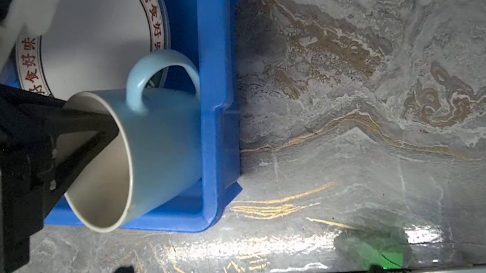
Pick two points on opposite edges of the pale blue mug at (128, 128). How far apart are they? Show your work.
Real size: about 7.9 cm
Edges: (106, 90), (169, 200)
Size in the image = sqrt((169 - 106)^2 + (200 - 90)^2) = 127 px
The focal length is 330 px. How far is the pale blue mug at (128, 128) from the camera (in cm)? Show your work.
Depth = focal length * real size / size in the image = 330 * 7.9 / 127 = 20.5 cm
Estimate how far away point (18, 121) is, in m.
0.18
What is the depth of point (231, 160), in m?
0.28
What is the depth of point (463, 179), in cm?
26.2
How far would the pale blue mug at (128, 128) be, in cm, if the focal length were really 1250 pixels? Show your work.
Depth = focal length * real size / size in the image = 1250 * 7.9 / 127 = 77.8 cm
